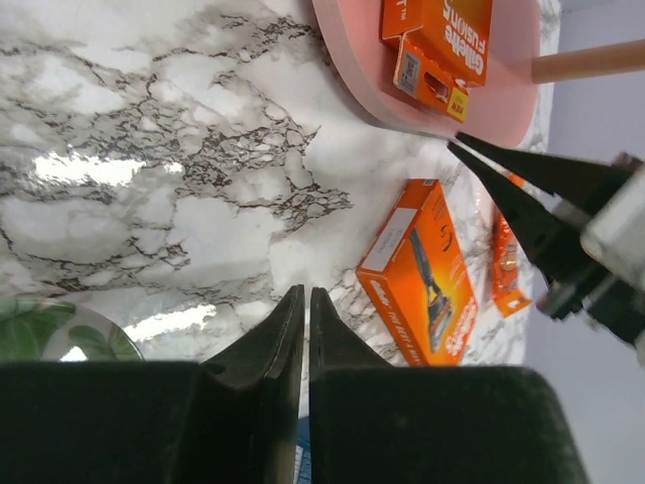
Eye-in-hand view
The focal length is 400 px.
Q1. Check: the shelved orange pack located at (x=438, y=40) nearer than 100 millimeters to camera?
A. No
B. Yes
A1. A

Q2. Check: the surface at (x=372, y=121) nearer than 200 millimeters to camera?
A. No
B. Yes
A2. A

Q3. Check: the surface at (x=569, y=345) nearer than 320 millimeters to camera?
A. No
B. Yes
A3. A

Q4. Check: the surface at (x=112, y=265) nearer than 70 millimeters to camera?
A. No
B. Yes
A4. A

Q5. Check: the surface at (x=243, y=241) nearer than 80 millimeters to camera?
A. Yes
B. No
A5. B

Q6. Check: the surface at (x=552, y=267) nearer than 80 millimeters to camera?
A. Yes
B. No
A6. B

